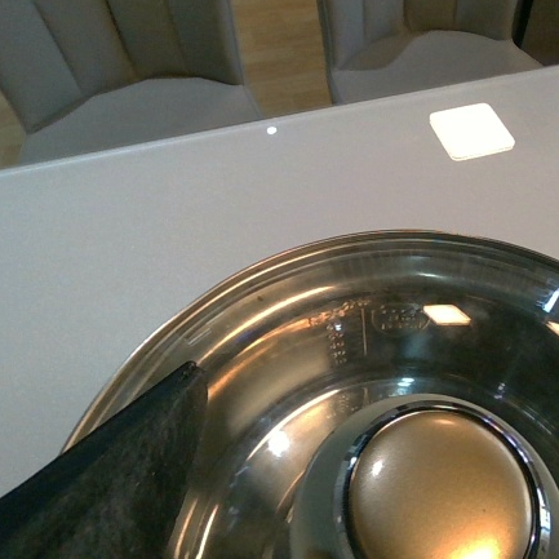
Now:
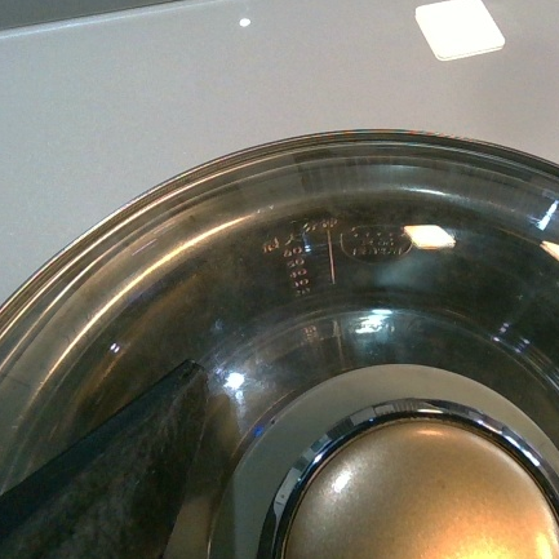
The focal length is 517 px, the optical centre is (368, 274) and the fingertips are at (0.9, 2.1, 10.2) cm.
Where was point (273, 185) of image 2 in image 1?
[320, 272]
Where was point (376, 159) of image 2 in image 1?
[403, 251]
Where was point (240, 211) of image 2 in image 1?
[296, 292]
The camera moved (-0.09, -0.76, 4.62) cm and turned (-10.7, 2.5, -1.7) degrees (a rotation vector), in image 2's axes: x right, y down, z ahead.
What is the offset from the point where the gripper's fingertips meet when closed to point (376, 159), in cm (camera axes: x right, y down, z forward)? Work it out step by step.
In image 1: (403, 251)
Lens distortion: small
Without the rotation = (403, 251) rotated by (10.7, -2.5, 1.7) degrees = (383, 153)
Parallax in x = 383 − 376 = 7 px, too small to triangulate
Depth by eye ≈ 18.0 cm
Right of the camera = (x − centre x) × depth / focal length = (376 − 368) × 18.0 / 517 = 0.3 cm
Down from the camera = (y − centre y) × depth / focal length = (159 − 274) × 18.0 / 517 = -4.0 cm
From the fingertips = (right, down, depth) − fingertips = (0.3, -4.0, 18.0) − (0.9, 2.1, 10.2) = (-0.6, -6.1, 7.8) cm
If I closed now, would that point be between the fingertips? no
